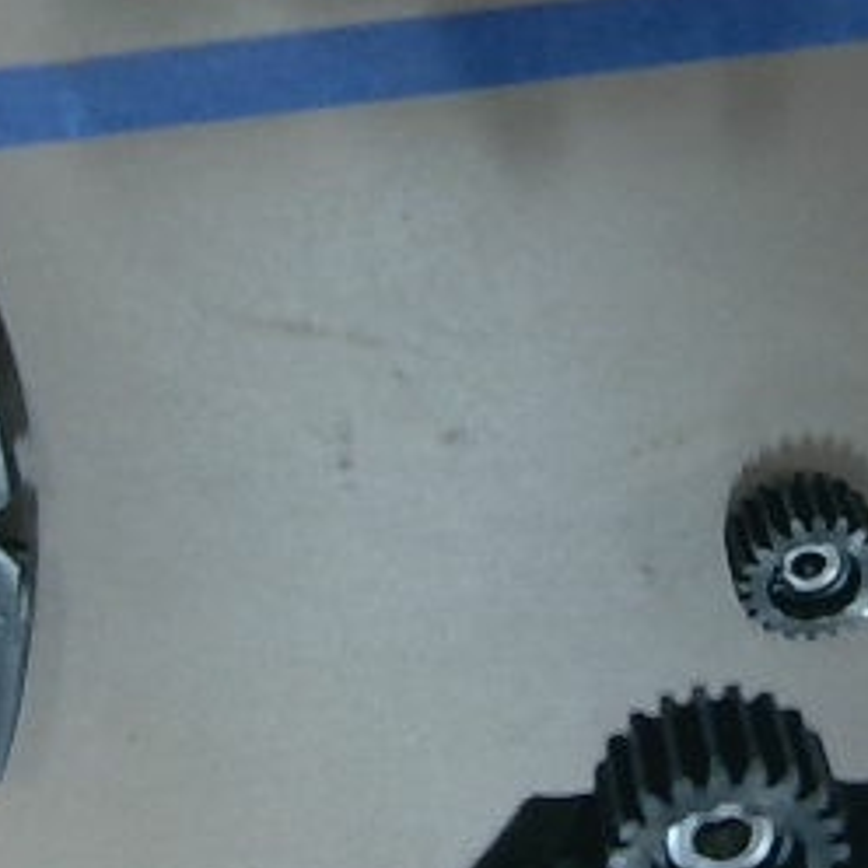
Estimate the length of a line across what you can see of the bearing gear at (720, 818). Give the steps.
Actual size: about 2.0 cm
Opposite edges: (608, 831), (837, 806)
Size in the image = sqrt((837 - 608)^2 + (831 - 806)^2) = 230 px
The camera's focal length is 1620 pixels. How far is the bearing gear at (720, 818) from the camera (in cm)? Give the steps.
Distance = focal length * actual size / size in the image = 1620 * 2.0 / 230 = 14.1 cm
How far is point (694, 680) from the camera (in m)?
0.243
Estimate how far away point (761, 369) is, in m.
0.218
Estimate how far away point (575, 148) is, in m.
0.200
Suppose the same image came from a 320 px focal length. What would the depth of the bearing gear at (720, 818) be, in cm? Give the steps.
Distance = focal length * actual size / size in the image = 320 * 2.0 / 230 = 2.8 cm
